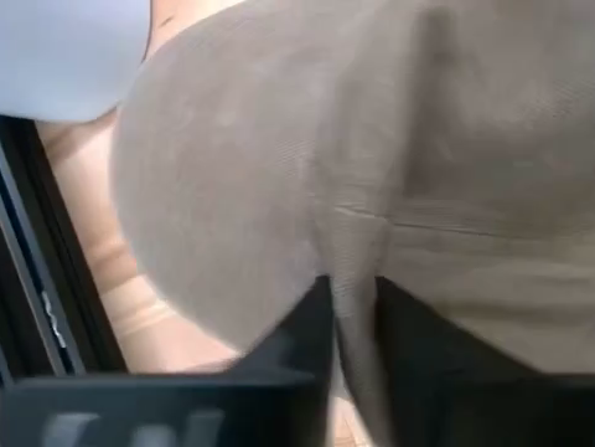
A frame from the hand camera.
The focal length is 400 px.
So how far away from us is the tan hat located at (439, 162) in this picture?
11.2 centimeters

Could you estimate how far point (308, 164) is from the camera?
11.8 centimeters

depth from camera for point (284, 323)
7.6 centimeters

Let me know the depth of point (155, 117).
12.2 centimeters

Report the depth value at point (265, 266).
11.9 centimeters

